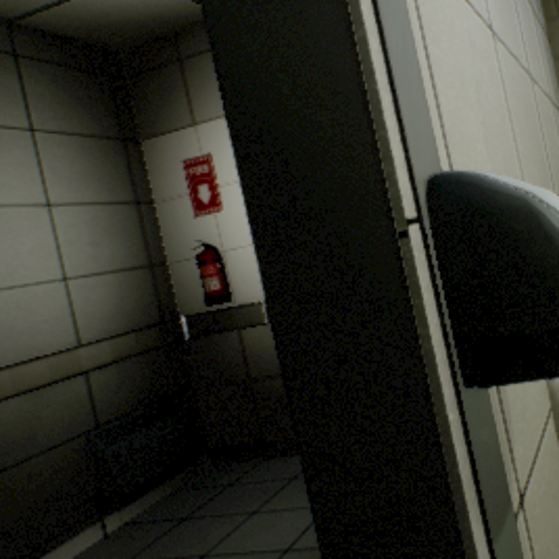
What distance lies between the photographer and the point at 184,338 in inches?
216

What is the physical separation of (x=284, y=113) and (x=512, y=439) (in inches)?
25.9

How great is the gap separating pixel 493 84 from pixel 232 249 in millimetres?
3765

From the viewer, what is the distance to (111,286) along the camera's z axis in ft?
16.5

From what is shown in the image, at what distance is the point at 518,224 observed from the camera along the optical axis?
2.65 feet

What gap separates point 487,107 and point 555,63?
2.95 meters

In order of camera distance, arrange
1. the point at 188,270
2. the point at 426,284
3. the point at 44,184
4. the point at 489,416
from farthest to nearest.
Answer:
the point at 188,270 > the point at 44,184 > the point at 489,416 > the point at 426,284

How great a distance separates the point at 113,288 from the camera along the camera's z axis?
503 cm

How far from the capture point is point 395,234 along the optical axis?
815 millimetres

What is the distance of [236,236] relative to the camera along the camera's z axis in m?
5.23

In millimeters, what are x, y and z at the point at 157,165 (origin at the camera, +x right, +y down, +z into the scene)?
(-877, -903, 5493)

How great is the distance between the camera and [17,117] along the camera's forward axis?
4.60 metres

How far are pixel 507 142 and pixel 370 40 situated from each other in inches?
37.4

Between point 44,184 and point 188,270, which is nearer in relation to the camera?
point 44,184

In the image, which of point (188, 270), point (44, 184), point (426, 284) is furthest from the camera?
point (188, 270)

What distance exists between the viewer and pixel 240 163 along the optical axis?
2.98 feet

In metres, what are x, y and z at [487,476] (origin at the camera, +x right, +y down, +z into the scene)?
(0.29, 0.27, 0.89)

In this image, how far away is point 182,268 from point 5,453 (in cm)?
186

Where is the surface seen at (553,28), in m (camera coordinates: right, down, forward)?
(1.74, -1.61, 3.90)

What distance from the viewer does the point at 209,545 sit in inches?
154

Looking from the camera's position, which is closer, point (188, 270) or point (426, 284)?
point (426, 284)

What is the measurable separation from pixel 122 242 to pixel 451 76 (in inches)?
166

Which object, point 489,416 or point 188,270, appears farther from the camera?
point 188,270
